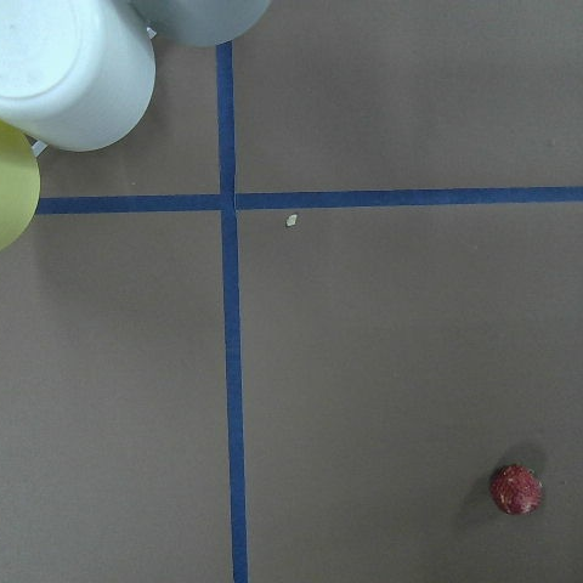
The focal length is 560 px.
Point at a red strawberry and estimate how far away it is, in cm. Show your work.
Pixel: (516, 491)
Edge pixels: (515, 464), (515, 514)
Span in pixels = 514 − 464 = 50 px
True span ≈ 3.1 cm
Distance = focal length × true span ÷ span in pixels = 560 × 3.1 ÷ 50 = 34.7 cm
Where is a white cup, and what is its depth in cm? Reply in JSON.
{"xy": [57, 67], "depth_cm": 18.5}
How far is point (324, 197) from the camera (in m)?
0.35
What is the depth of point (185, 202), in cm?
34.4
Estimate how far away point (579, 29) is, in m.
0.35
